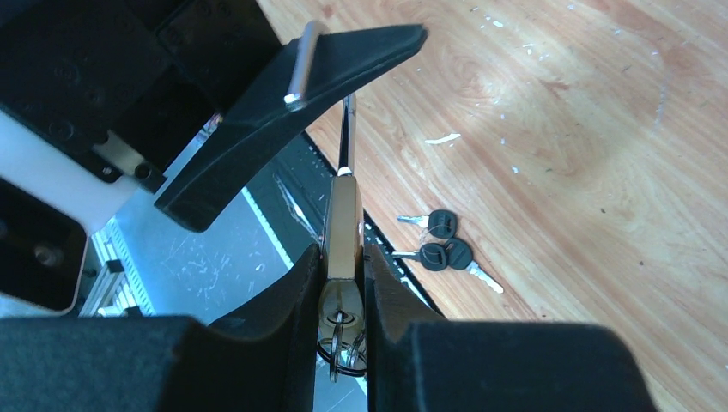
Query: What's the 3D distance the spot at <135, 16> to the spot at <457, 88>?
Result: Roughly 27.0 cm.
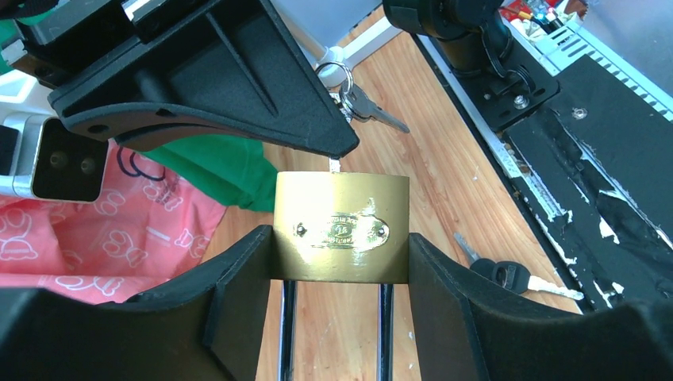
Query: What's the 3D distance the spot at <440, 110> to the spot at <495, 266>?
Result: Roughly 19.4 cm.
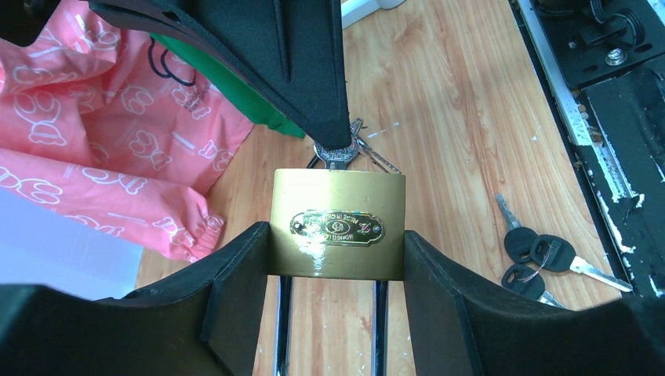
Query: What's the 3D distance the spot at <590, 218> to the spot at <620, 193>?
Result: Roughly 2.7 cm.
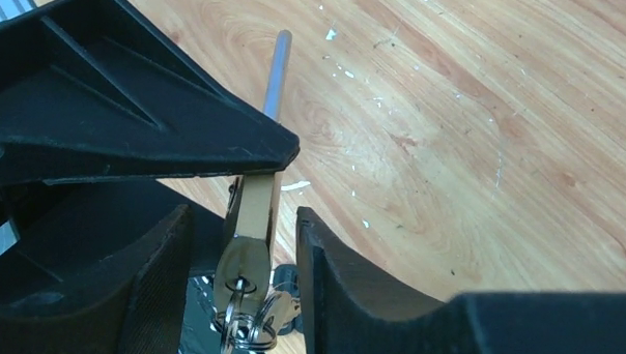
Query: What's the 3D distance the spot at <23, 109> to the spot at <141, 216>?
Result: Roughly 7.0 cm.
